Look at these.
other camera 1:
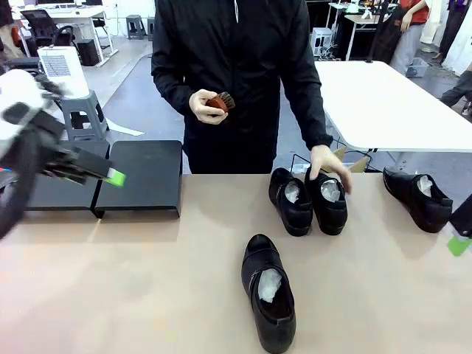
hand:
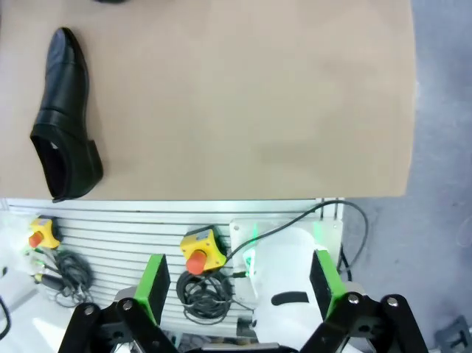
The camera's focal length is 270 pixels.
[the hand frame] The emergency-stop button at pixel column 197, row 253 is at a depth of 0.53 meters.
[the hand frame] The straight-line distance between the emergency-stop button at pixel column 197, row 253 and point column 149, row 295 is 0.44 meters.
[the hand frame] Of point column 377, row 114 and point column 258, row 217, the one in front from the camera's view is point column 377, row 114.
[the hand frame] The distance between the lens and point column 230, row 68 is 0.33 meters.
